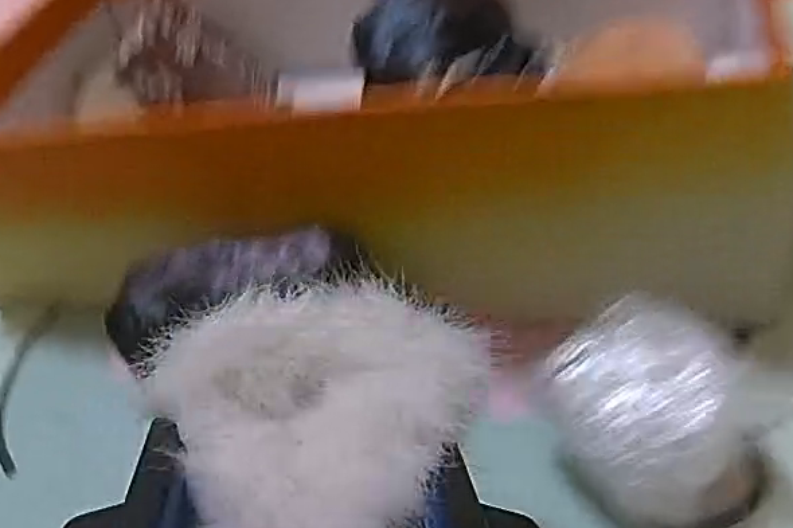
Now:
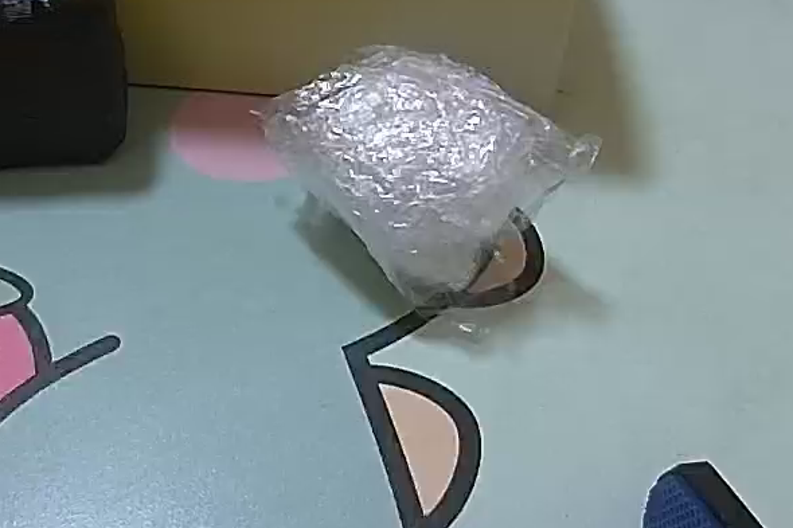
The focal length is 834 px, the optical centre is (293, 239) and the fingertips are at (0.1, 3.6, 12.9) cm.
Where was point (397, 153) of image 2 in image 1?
[631, 418]
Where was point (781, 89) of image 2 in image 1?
out of view
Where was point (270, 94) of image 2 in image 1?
[522, 323]
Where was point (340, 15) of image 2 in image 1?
[576, 254]
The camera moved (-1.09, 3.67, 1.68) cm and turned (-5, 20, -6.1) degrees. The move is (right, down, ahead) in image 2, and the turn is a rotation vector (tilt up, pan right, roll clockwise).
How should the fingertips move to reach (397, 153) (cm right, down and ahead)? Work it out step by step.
Match in image 1: (631, 418)
Lens distortion: too large to triangulate
Depth ~ 13.4 cm
Right of the camera = (x - centre x) * depth / focal length = (397 - 293) * 13.4 / 834 = 1.7 cm
Down from the camera = (y - centre y) * depth / focal length = (153 - 239) * 13.4 / 834 = -1.4 cm
Offset = (right, down, depth) - fingertips = (1.7, -1.4, 13.4) - (0.1, 3.6, 12.9) = (1.6, -5.0, 0.5) cm
Between the fingers? no
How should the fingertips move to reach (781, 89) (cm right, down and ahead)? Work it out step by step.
Match in image 1: out of view, so can't triangulate
Depth ~ 19.8 cm
Right of the camera ~ 13.4 cm
Down from the camera ~ -4.1 cm
Offset = (right, down, depth) - fingertips = (13.4, -4.1, 19.8) - (0.1, 3.6, 12.9) = (13.3, -7.7, 6.9) cm
Between the fingers? no
